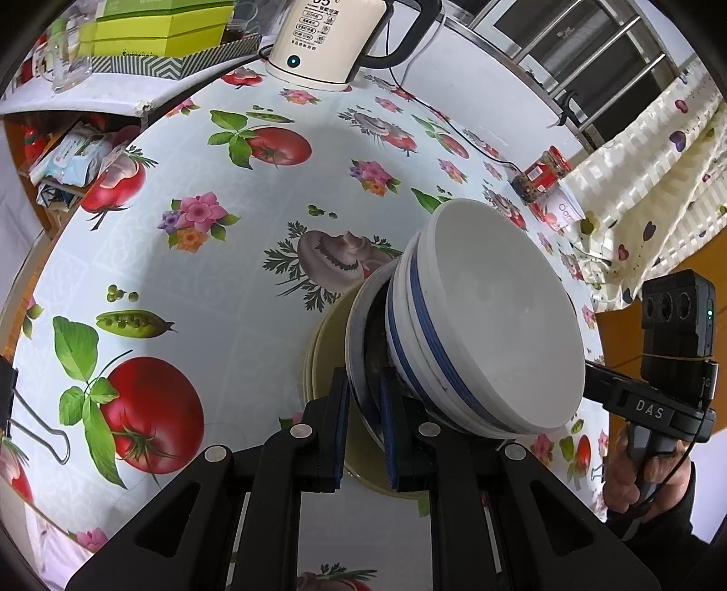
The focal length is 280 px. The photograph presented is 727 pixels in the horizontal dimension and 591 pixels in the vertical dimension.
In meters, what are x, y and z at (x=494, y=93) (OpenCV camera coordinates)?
(0.338, -0.539, 0.498)

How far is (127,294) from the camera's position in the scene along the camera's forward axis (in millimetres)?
130

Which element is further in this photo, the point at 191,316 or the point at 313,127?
the point at 313,127

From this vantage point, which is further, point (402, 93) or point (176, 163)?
point (402, 93)

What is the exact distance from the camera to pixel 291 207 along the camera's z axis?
0.21 metres

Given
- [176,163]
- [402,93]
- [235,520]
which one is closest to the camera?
[235,520]

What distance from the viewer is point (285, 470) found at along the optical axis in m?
0.06

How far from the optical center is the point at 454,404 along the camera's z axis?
8.8 centimetres

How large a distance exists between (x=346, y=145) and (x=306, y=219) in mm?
133

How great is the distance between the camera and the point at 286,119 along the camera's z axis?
0.848 ft

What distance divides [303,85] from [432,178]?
0.24m

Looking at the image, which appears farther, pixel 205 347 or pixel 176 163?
pixel 176 163

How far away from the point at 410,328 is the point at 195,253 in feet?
0.49

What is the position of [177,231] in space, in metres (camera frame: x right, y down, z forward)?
(-0.129, -0.052, 0.161)

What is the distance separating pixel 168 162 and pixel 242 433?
0.22 meters

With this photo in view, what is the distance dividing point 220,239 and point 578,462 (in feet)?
1.59

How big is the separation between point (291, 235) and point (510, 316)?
0.16 m

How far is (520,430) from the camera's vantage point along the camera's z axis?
0.08 meters

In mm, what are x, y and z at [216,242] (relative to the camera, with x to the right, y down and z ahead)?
(-100, -43, 172)

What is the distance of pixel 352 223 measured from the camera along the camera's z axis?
0.760ft

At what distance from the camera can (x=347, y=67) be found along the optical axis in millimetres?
307

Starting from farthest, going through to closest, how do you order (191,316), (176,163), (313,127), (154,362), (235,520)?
(313,127), (176,163), (191,316), (154,362), (235,520)

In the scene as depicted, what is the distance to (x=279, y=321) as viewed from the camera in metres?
0.17
